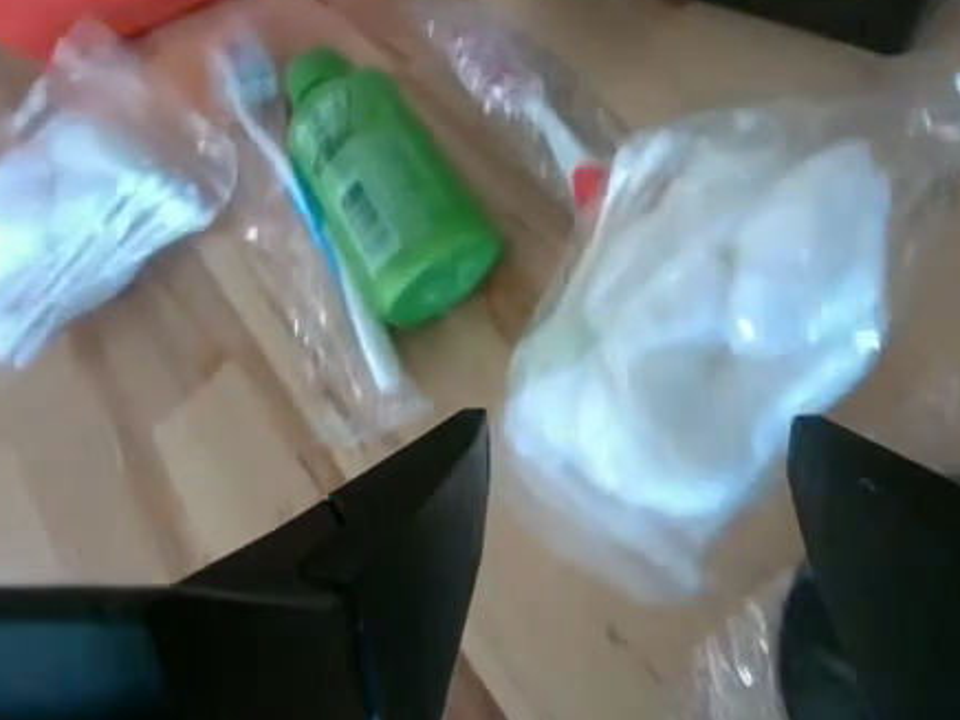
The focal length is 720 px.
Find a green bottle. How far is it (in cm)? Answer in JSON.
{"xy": [410, 230], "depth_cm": 19.0}
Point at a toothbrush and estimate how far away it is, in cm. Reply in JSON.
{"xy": [245, 71], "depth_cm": 25.4}
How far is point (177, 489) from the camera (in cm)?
21.0
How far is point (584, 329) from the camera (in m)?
0.15
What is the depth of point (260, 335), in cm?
22.2
